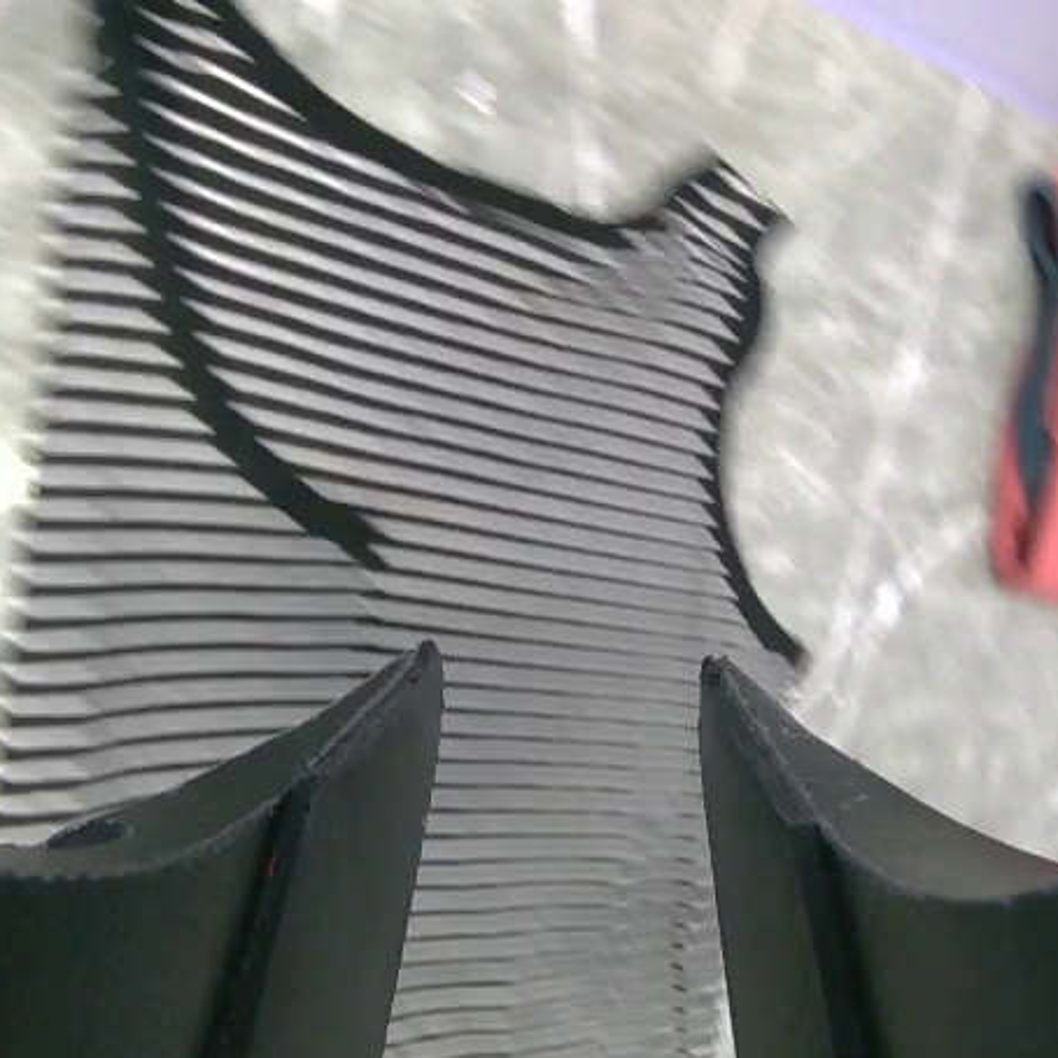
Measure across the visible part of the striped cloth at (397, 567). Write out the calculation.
Real size ≈ 28.3 cm
Opposite edges: (24, 526), (763, 609)
Size in pixels = √((763 − 24)² + (609 − 526)²) = 744 px
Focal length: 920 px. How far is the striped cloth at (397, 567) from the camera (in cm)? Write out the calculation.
Depth = focal length × real size ÷ size in pixels = 920 × 28.3 ÷ 744 = 35.0 cm
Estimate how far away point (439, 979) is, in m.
0.34
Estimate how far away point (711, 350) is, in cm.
39.1
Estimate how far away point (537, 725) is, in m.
0.36
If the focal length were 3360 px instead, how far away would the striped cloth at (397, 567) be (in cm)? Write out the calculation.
Depth = focal length × real size ÷ size in pixels = 3360 × 28.3 ÷ 744 = 127.8 cm
